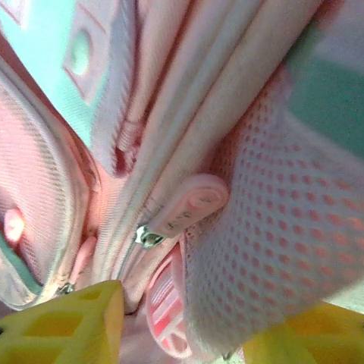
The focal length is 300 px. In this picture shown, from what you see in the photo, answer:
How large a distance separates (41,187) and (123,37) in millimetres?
94

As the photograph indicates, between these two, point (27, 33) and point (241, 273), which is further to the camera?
point (27, 33)

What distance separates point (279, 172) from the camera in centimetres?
6.1

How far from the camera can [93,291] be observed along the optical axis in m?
0.08

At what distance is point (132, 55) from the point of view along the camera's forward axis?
75mm

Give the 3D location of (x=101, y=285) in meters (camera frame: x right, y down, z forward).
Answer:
(-0.023, 0.030, 0.084)

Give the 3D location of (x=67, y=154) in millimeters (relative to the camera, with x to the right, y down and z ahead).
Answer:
(-49, -12, 126)

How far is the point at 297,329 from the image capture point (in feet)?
0.22

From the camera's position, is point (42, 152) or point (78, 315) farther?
point (42, 152)

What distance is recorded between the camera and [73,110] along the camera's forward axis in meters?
0.11

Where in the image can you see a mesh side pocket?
[296, 250]

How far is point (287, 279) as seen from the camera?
0.06 m

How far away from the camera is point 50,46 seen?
0.11 m

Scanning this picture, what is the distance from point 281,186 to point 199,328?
0.04m

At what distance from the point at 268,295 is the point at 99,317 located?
3.9 cm

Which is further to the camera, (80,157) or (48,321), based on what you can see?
(80,157)

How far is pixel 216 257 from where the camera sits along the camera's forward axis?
0.248ft
